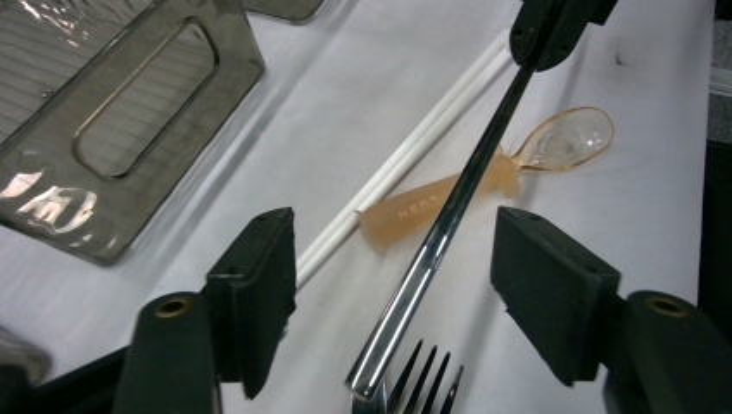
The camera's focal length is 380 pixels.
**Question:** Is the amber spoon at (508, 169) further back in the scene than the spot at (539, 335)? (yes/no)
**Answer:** yes

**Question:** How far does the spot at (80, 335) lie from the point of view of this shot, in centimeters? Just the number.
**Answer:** 17.0

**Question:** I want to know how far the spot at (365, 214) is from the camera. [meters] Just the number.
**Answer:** 0.169

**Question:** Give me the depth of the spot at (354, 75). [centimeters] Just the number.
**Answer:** 23.0

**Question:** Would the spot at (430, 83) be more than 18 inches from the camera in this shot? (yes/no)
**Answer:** no

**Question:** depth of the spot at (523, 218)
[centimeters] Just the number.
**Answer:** 9.1

